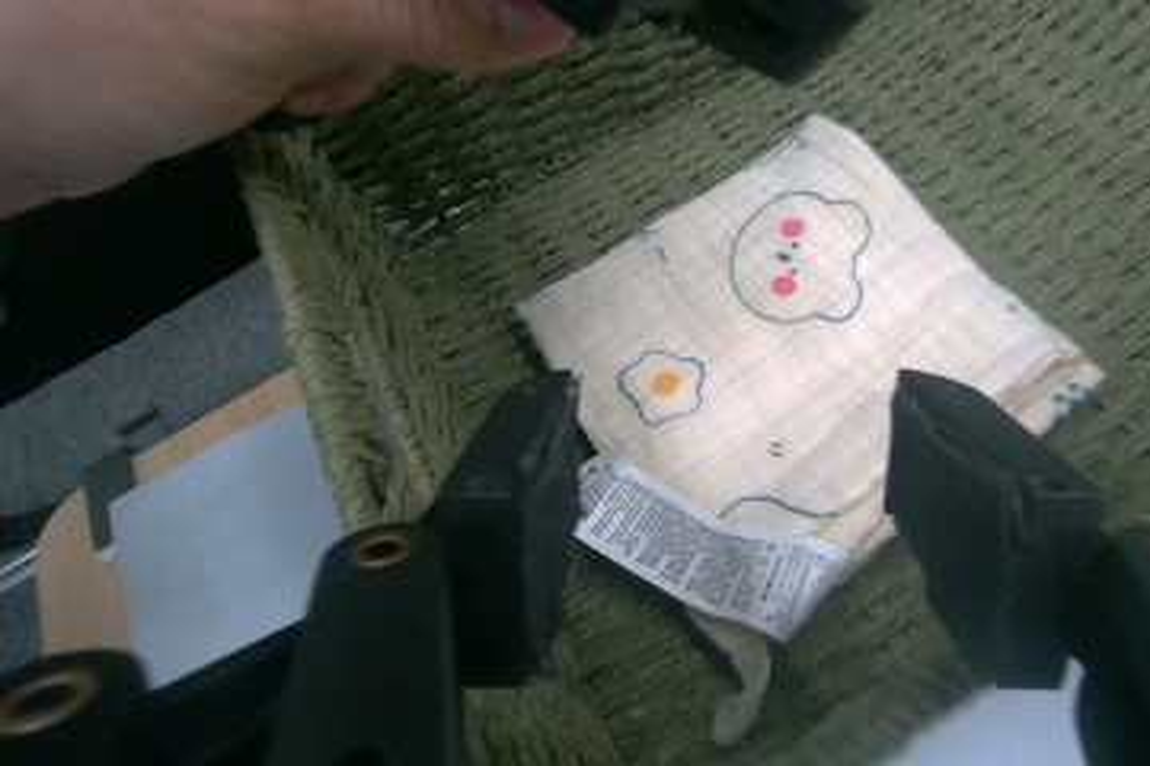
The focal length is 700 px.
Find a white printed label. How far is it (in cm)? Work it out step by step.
Position in the image: (749, 572)
Opposite edges: (677, 599), (712, 517)
Apparent size = √((712 − 677)² + (599 − 517)²) = 89 px
True size ≈ 2.5 cm
Distance = focal length × true size ÷ apparent size = 700 × 2.5 ÷ 89 = 19.7 cm
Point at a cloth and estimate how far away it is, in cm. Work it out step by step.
Position in the image: (739, 327)
Opposite edges: (646, 468), (951, 241)
Apparent size = √((951 − 646)² + (468 − 241)²) = 380 px
True size ≈ 13.1 cm
Distance = focal length × true size ÷ apparent size = 700 × 13.1 ÷ 380 = 24.1 cm
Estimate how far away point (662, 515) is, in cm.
21.0
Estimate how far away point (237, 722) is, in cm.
6.1
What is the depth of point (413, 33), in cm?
13.7
